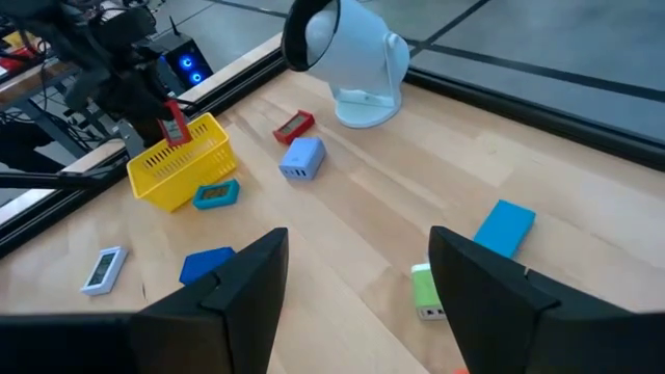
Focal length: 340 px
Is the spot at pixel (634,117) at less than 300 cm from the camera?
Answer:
yes
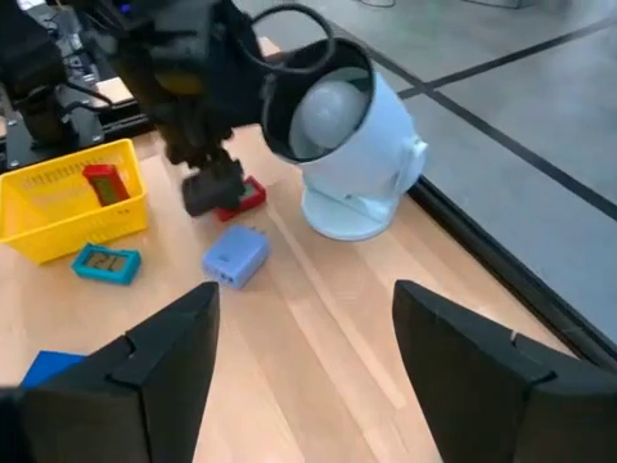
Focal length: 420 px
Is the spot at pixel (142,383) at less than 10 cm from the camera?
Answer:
yes
